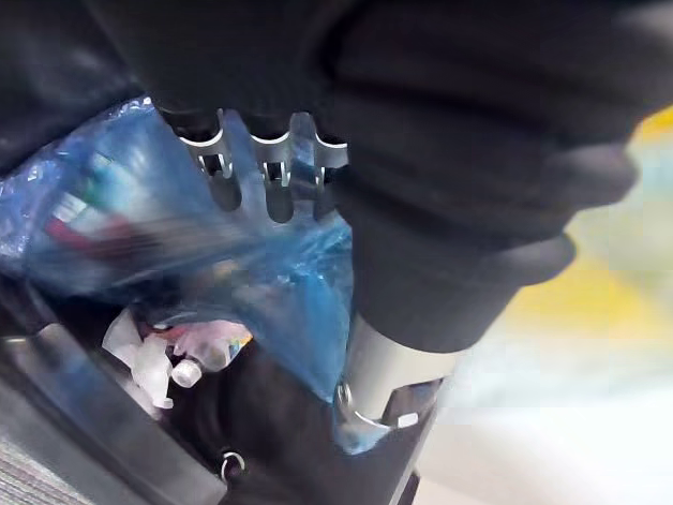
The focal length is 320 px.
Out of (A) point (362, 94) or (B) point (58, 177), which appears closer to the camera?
(A) point (362, 94)

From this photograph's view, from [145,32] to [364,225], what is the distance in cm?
5.9

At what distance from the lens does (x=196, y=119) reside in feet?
0.362

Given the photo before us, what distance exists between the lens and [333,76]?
6.4 centimetres

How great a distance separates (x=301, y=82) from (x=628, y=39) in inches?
2.14

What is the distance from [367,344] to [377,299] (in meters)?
0.019

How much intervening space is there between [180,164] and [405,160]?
0.705 feet

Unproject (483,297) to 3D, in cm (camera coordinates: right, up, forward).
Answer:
(3.7, -1.1, 8.0)

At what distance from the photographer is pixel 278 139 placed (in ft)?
0.445

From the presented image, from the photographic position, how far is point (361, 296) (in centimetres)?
9.7

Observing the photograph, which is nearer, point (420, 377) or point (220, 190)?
point (420, 377)

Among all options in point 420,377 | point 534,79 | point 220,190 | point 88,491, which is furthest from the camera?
point 88,491

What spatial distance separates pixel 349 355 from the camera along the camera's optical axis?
0.370ft

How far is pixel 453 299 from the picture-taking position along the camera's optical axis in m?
0.081

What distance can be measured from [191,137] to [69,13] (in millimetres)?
133

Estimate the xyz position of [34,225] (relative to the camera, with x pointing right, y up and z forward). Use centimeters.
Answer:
(-23.2, 2.0, 25.3)

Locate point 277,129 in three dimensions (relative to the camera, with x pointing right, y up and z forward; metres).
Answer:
(-0.023, 0.048, 0.128)

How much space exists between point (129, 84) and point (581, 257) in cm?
39.2

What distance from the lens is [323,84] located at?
0.067m

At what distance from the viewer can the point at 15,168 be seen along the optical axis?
0.258 metres

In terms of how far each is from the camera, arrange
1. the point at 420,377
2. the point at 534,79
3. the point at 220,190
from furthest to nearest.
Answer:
the point at 220,190 > the point at 420,377 > the point at 534,79

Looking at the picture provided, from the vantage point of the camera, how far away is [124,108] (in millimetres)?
243

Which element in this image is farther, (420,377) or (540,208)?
(420,377)
